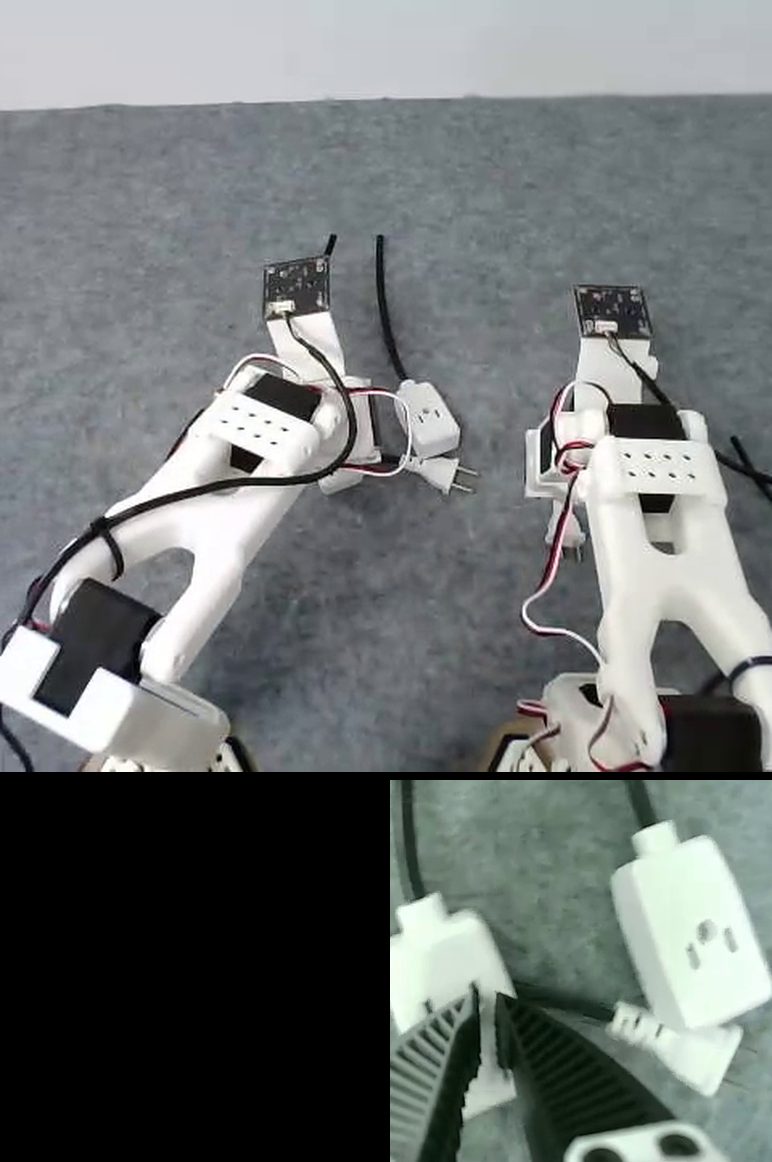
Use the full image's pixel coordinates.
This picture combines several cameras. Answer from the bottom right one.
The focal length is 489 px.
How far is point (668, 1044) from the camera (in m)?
0.148
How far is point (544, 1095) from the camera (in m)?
0.083
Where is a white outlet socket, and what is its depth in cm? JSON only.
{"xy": [442, 969], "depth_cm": 12.7}
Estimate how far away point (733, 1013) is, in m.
0.136
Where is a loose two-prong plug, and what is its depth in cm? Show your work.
Location: (682, 1045)
Endpoints: (616, 1011), (728, 1064)
Size in the image = √((728 − 616)² + (1064 − 1011)²) = 124 px
Physical size ≈ 3.8 cm
Distance from the camera = focal length × physical size ÷ size in the image = 489 × 3.8 ÷ 124 = 15.0 cm
